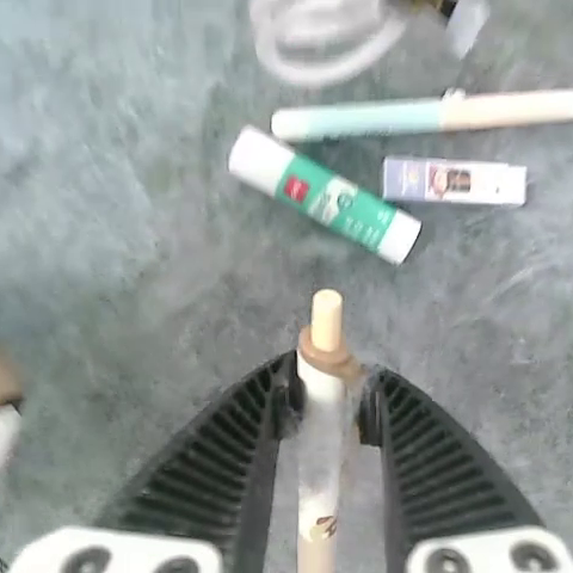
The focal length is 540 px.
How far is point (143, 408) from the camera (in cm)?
23.5
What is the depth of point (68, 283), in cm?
23.2
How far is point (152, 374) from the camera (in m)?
0.235
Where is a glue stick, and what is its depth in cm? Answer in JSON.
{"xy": [262, 161], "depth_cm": 21.8}
